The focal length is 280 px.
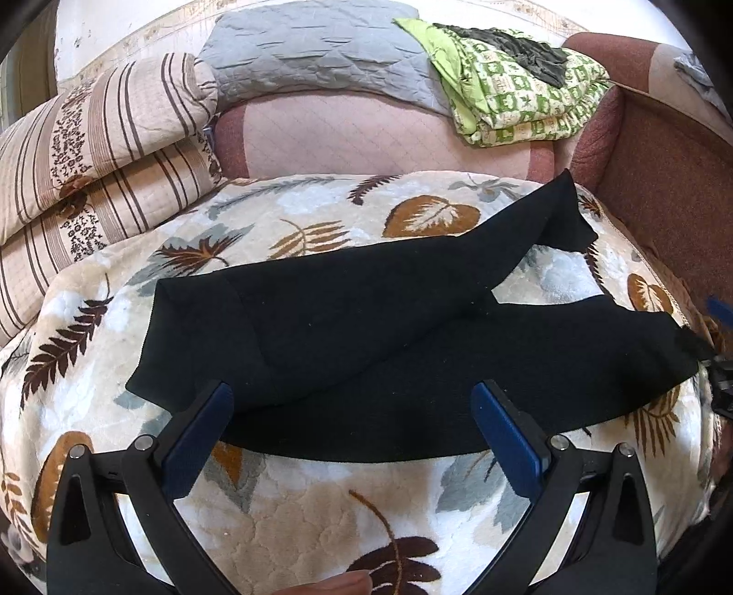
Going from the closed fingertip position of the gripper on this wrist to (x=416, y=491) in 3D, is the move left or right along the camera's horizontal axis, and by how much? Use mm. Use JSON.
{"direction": "right", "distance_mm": 38}

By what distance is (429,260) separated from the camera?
0.762ft

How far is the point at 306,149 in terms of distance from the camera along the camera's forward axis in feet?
1.677

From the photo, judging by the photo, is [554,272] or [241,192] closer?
[554,272]

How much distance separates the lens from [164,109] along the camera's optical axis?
0.248m

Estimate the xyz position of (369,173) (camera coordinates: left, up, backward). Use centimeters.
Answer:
(-3.7, 25.5, -53.3)

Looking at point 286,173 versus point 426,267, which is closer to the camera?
point 426,267

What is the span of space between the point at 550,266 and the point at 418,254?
6.69 inches

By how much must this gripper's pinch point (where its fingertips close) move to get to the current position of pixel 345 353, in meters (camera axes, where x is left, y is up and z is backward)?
(0.004, 0.001, -0.043)

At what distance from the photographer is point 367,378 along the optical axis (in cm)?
17.0

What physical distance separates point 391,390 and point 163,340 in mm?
172

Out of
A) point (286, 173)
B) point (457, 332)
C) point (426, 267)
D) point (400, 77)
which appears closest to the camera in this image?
point (457, 332)

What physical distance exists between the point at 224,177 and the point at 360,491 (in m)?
0.620

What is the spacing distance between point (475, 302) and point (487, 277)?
3.0 centimetres

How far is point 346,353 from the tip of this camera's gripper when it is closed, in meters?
0.043

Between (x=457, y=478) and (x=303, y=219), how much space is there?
329 millimetres

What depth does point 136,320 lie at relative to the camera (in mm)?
220

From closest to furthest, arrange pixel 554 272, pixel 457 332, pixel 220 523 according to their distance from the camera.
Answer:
pixel 220 523 → pixel 457 332 → pixel 554 272

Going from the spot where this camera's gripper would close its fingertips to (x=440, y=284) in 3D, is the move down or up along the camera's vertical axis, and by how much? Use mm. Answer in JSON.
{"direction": "up", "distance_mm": 46}

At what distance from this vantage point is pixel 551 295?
9.47 inches

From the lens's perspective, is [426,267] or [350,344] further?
[426,267]

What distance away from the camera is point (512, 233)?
0.254m

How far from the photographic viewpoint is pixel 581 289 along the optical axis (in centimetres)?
22.0

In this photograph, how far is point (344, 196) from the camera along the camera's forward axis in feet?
1.338

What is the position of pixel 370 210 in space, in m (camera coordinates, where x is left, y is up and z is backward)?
(-0.026, 0.121, -0.370)

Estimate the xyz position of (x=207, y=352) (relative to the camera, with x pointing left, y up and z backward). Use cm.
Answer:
(9.9, -3.7, -17.4)

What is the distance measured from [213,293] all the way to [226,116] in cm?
52.6
